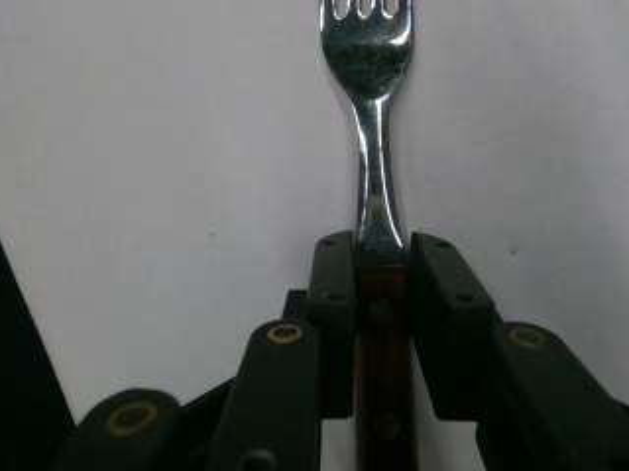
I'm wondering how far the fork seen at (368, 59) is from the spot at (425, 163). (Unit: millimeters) Approximately 30 mm.
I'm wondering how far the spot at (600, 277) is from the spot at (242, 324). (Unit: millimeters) Approximately 93 mm.
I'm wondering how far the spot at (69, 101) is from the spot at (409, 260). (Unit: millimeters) Approximately 96 mm.
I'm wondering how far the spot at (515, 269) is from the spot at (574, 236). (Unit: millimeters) Approximately 18 mm.
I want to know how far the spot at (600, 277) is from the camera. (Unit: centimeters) Approximately 10.7 cm.
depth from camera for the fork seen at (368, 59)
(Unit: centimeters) Approximately 9.1 cm.
